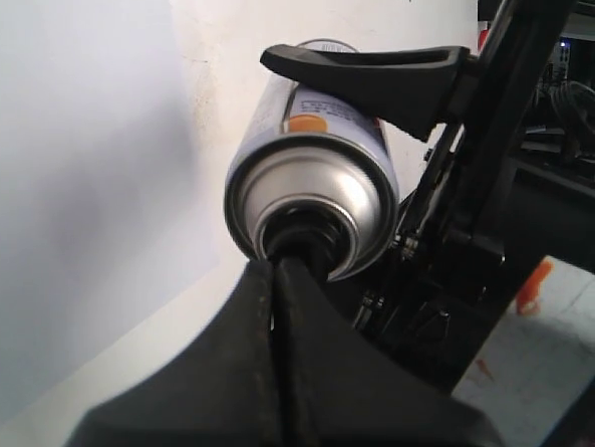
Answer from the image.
Prompt: How far do I shift left or right to line up with the paper located at (80,231)? Write numbers in words.
Response: left: ten centimetres

Prompt: Say whether the arm needs to shift left or right to align with the spray can.
Response: right

Prompt: Before grasping, in my camera's picture, do I need to go up or down to point straight at the spray can?
Response: up

Prompt: How much farther forward along the tool axis is the spray can than the fingertips? Write numbers in words.
Response: four centimetres

Prompt: How far ahead along the tool axis is the paper located at (80,231) from the TCP? Write numbers in words.
Response: thirteen centimetres

